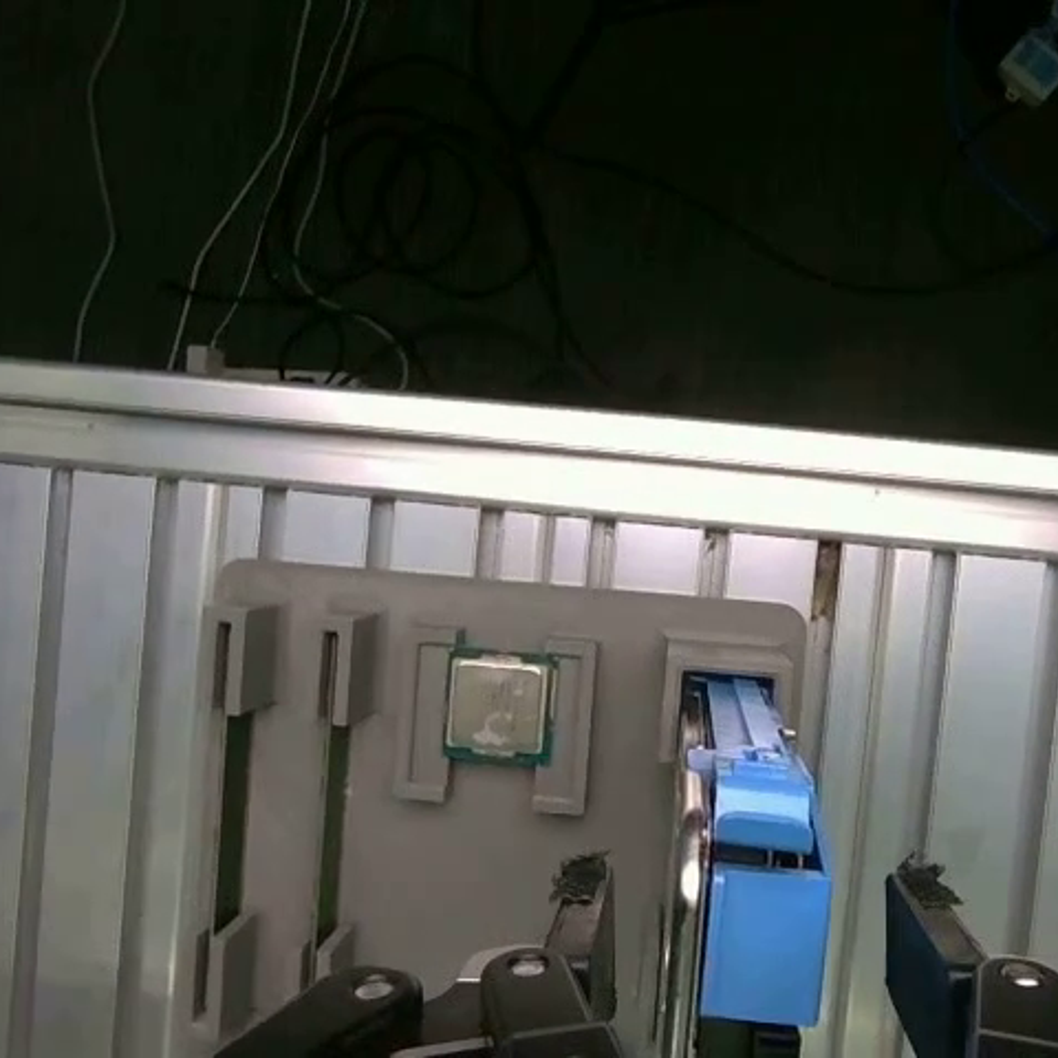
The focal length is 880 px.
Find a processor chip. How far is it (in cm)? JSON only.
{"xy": [501, 693], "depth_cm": 28.9}
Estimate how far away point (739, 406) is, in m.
1.130
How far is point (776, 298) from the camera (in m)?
1.126
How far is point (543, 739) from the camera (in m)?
0.290
